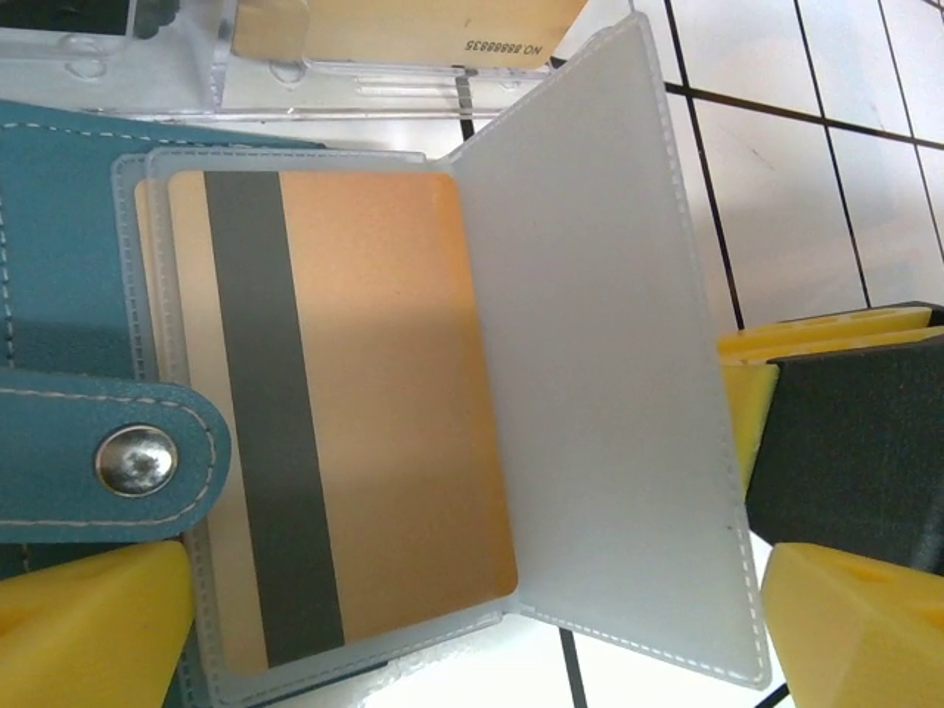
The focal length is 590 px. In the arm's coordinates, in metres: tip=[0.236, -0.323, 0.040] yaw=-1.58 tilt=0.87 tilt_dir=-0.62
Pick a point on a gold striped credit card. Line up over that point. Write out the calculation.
Gold striped credit card: at (375, 398)
Going straight down, the gripper lands at: (410, 555)
Offset right in the picture: about -0.009 m
Offset up in the picture: about 0.030 m
Picture right, in the arm's axes = (cos(yaw), sin(yaw)) = (cos(-1.58), sin(-1.58)) = (-0.009, -1.000)
Picture up, in the arm's axes = (-sin(yaw), cos(yaw)) = (1.000, -0.009)
Move = offset right * picture right + offset up * picture up = -0.009 * (-0.009, -1.000) + 0.030 * (1.000, -0.009) = (0.030, 0.009) m
Goal = tip + move = (0.236, -0.323) + (0.030, 0.009) = (0.266, -0.314) m
Length of the move = sqrt(0.030^2 + 0.009^2) = 0.031 m
Lined up before the move (within 0.02 m)? 0.031 >= 0.02, so no
